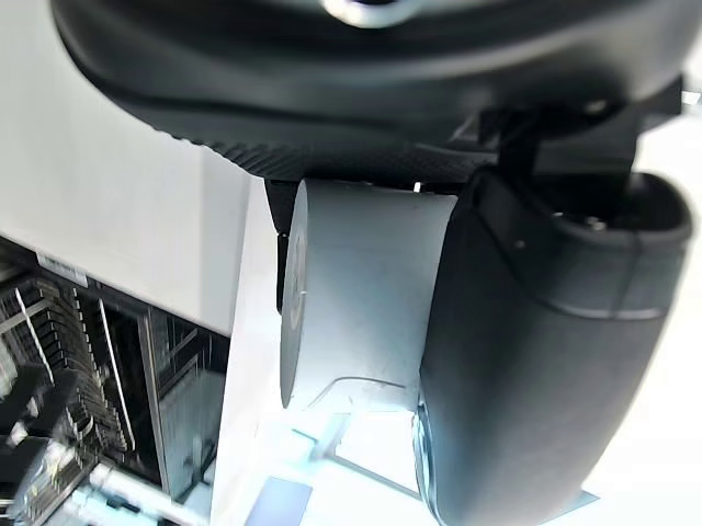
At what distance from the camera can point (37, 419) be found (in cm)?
19.3

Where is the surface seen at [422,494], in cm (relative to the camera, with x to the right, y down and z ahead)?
(1.4, 5.2, 7.9)

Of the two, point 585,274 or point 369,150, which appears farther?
point 369,150

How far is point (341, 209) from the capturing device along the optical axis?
0.080 metres

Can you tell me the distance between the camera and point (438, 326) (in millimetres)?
67

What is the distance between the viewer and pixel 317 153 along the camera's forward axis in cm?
7.3

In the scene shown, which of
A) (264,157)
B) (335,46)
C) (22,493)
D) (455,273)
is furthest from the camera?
(22,493)

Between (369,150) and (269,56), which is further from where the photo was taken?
(369,150)

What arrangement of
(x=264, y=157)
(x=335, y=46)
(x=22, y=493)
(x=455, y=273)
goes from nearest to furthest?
(x=335, y=46)
(x=455, y=273)
(x=264, y=157)
(x=22, y=493)

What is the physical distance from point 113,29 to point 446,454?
0.083 metres

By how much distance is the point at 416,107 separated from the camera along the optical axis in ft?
0.145

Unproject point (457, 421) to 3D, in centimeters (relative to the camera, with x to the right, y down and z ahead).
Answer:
(1.7, 2.6, 6.0)

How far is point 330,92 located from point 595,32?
0.101ft

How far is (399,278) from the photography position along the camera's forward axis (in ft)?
0.247

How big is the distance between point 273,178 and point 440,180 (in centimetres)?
5.1

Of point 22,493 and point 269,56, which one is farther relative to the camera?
point 22,493

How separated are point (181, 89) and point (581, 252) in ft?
0.181

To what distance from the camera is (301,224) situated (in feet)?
0.283

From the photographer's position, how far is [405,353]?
7.7cm

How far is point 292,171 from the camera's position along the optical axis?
0.093 metres

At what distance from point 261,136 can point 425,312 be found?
4.9 cm

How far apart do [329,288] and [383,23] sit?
50 mm

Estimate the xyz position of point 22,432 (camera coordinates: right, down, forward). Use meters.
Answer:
(-0.207, 0.091, 0.189)
